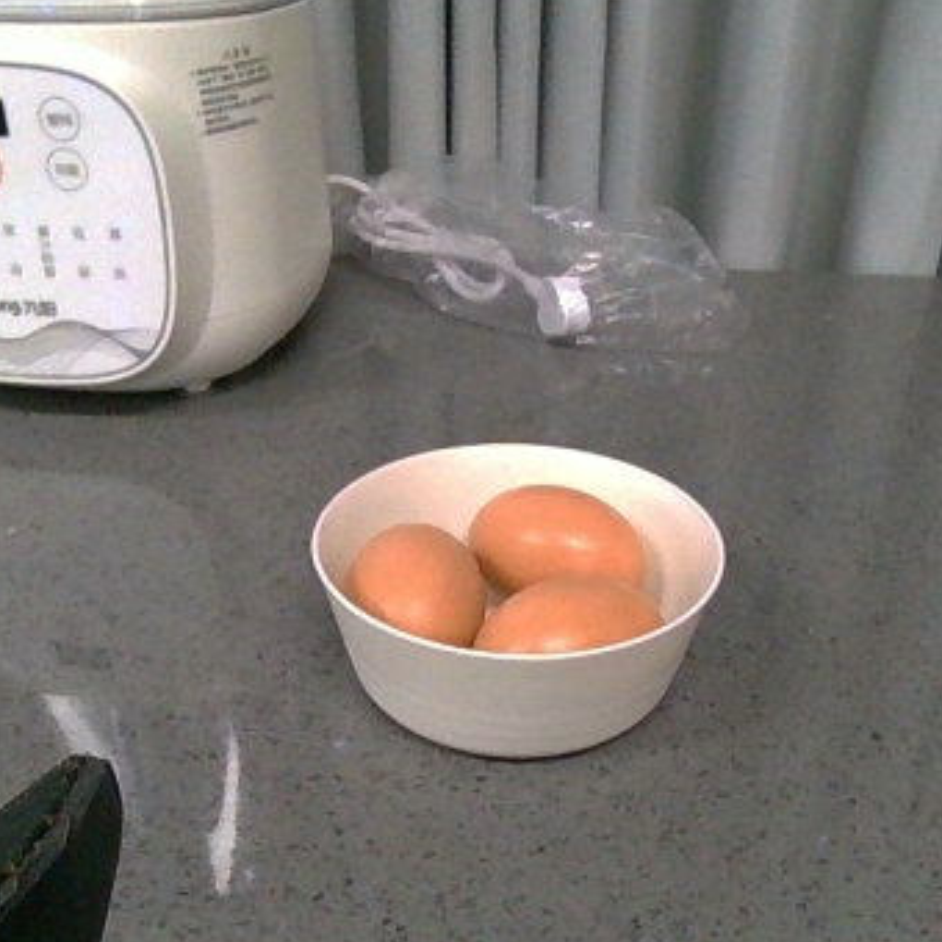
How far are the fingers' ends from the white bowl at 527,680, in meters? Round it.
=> 0.18 m.
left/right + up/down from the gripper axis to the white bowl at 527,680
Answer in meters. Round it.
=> 0.01 m right; 0.10 m down.
